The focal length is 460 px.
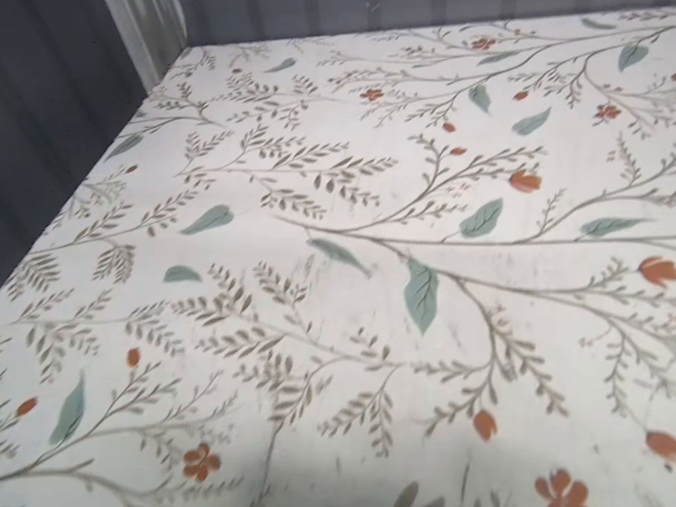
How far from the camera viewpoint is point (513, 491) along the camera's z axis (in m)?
0.150

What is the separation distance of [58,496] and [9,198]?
0.233 m

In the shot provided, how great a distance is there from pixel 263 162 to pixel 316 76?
10.0 centimetres

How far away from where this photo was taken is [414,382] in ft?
0.593

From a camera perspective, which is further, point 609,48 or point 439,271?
point 609,48

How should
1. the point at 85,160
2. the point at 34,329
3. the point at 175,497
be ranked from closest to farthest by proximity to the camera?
the point at 175,497, the point at 34,329, the point at 85,160

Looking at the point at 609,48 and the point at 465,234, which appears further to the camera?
the point at 609,48

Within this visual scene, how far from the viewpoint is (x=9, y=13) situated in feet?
1.054

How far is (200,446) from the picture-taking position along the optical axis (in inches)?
6.88

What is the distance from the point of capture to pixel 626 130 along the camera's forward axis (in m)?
0.264

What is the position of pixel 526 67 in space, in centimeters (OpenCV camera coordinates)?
(12.4, -11.4, 32.0)

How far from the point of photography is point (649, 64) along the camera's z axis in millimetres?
300

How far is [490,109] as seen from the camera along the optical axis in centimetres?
29.5

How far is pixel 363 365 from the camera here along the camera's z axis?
0.619 feet

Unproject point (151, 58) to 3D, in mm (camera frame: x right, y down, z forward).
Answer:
(-185, -178, 459)

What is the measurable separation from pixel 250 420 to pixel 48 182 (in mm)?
282

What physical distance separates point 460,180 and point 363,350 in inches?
4.44

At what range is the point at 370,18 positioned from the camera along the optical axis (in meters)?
0.436

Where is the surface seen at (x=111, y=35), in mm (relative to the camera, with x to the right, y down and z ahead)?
(-206, -184, 421)

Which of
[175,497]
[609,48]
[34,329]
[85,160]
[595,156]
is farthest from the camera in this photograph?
[85,160]

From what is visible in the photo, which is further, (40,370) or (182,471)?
(40,370)

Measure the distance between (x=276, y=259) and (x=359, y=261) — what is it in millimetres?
44

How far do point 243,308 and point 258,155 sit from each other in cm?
11.8
